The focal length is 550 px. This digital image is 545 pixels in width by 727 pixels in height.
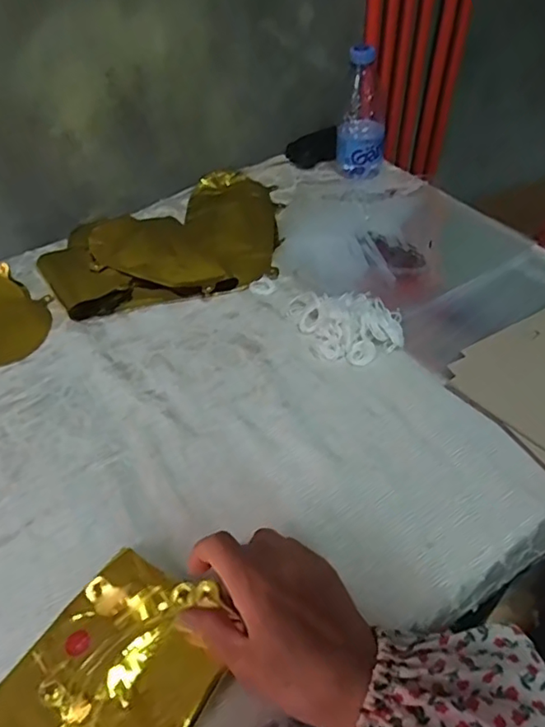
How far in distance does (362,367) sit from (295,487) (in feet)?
0.483

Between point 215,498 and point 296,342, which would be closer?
point 215,498

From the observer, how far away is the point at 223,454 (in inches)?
18.43

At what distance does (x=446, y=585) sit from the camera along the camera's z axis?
14.73 inches

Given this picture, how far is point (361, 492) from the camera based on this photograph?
0.432 metres

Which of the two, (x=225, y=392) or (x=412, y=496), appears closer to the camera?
(x=412, y=496)

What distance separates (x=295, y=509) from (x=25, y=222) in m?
0.502

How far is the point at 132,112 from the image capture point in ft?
2.197

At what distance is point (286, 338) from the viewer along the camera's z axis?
0.562 meters

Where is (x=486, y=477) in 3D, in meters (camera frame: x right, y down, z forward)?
(0.165, 0.088, 0.424)

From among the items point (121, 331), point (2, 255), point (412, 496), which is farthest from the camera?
point (2, 255)

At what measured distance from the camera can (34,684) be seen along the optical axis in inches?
13.00

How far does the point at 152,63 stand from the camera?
2.113ft

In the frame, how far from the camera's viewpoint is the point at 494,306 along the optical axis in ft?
1.958

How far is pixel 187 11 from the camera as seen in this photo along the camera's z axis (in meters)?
0.621

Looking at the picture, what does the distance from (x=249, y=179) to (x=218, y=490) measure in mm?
505

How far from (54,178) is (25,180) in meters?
0.034

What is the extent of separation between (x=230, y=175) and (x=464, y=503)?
566mm

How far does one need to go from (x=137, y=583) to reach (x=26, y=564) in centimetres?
9.3

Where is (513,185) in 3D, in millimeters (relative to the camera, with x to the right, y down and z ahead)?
(529, -390, 1207)

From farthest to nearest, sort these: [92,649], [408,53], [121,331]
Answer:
1. [408,53]
2. [121,331]
3. [92,649]

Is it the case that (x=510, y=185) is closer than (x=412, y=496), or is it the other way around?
(x=412, y=496)

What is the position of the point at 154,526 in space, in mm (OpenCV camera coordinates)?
(-90, 124, 419)
